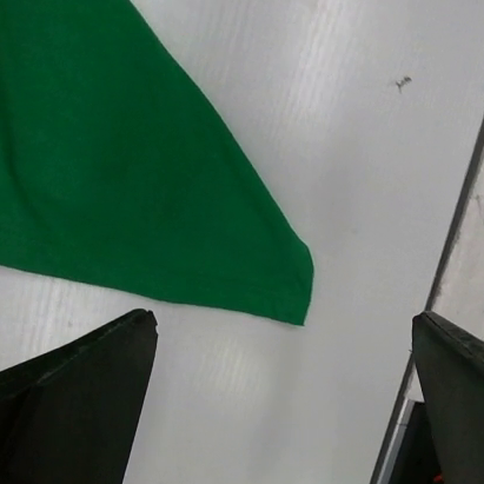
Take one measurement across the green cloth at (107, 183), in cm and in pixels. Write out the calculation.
Physical size ≈ 15.3 cm
Endpoints: (90, 282), (138, 13)
Size in the image = √((138 − 90)² + (282 − 13)²) = 273 px
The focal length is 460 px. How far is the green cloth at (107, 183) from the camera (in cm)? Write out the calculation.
Distance from the camera = focal length × physical size / size in the image = 460 × 15.3 / 273 = 25.8 cm
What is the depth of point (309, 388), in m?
0.333
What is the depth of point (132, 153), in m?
0.262
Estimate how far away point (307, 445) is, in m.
0.342
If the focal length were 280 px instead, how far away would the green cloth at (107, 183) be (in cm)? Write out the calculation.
Distance from the camera = focal length × physical size / size in the image = 280 × 15.3 / 273 = 15.7 cm
